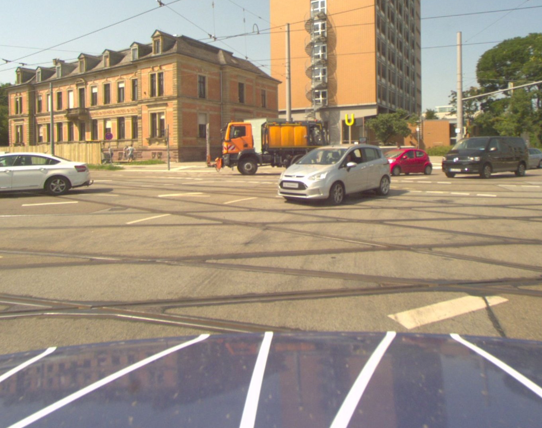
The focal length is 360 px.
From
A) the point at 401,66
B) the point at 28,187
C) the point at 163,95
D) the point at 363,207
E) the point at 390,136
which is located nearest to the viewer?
the point at 363,207

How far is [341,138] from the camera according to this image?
55.5 metres

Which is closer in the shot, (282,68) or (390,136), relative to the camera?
(390,136)

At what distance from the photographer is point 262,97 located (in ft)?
155

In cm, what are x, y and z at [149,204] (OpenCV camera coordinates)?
(-351, -29, 1052)

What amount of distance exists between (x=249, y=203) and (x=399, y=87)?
6461 cm

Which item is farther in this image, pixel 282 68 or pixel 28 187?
pixel 282 68

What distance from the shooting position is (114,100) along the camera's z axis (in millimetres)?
40805

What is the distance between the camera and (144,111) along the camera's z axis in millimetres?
37267

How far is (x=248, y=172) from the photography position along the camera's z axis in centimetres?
2019

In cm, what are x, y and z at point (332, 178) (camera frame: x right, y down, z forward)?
(160, -94, 944)

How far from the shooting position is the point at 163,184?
53.6 feet

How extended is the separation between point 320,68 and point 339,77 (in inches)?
141

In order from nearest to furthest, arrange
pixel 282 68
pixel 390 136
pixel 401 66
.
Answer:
pixel 390 136
pixel 282 68
pixel 401 66

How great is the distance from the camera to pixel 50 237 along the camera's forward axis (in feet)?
22.9

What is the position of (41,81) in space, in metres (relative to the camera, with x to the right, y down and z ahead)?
(-31.73, -18.06, 47.35)

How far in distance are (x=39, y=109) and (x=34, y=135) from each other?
3.88 m

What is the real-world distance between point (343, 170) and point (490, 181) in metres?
8.63

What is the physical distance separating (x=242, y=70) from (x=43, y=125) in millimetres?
30544

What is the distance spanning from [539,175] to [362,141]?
34086 millimetres

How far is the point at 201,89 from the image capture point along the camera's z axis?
37416 millimetres

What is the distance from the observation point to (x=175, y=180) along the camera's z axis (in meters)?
17.8

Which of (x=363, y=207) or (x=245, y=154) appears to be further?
(x=245, y=154)
